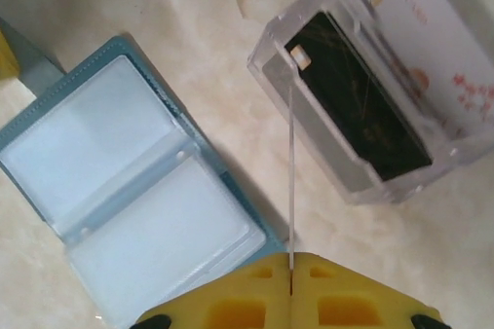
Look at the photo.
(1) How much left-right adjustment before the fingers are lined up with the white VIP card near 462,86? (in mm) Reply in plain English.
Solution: The lateral shift required before the jaws line up with the white VIP card near 462,86 is 76mm right.
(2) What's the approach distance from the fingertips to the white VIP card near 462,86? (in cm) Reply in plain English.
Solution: To be level with the white VIP card near 462,86, the gripper must still advance 9.1cm.
